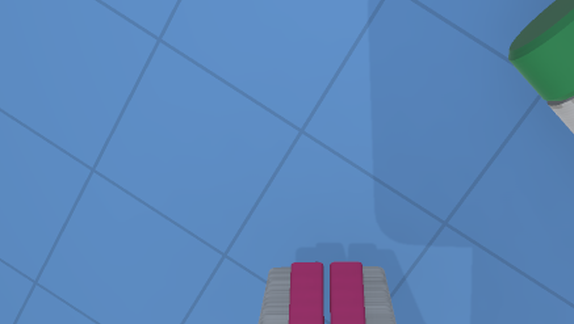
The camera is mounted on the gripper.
(1) Could you estimate how far the spot at <146, 236> is from the camera? Use centimeters. Number only.
Solution: 14.9
(2) I'd like to know which is nearer the camera: the spot at <151, 256> or the spot at <565, 96>.
Solution: spot at <565, 96>
(3) What's the camera's distance to the spot at <108, 114>? Use centimeters. Number only.
Solution: 14.2
(4) What is the depth value of the spot at <145, 310>? Use centimeters. Number only.
Solution: 15.4
(5) Length of the straight line joining the spot at <527, 46> and the spot at <146, 236>? Use centimeters. Number only.
Solution: 7.9
(6) What is the Euclidean distance between the spot at <108, 114> and the spot at <151, 256>? Use centimeters. Number only.
Solution: 2.8
